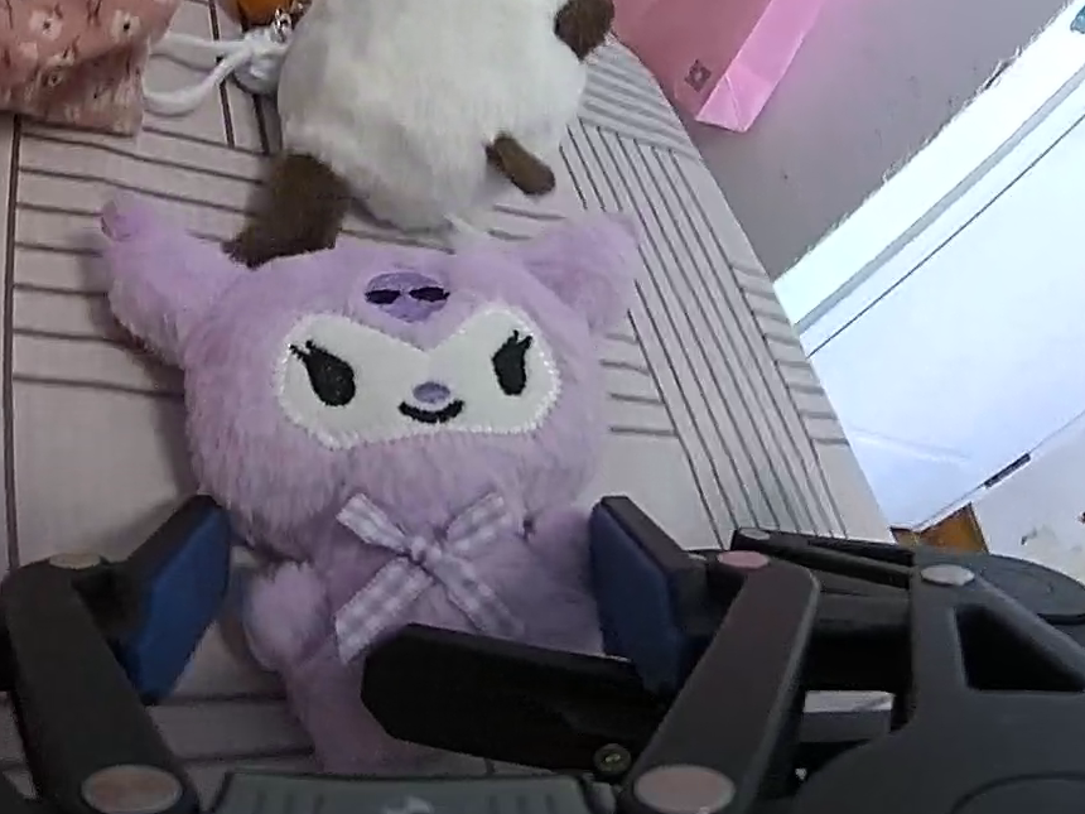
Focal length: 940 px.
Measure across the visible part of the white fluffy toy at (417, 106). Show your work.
Physical size ≈ 7.1 cm
Endpoints: (284, 59), (555, 155)
Size in pixels = √((555 - 284)² + (155 - 59)²) = 288 px
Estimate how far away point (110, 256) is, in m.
0.18
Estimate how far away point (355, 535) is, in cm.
14.8
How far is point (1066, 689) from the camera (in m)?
0.06
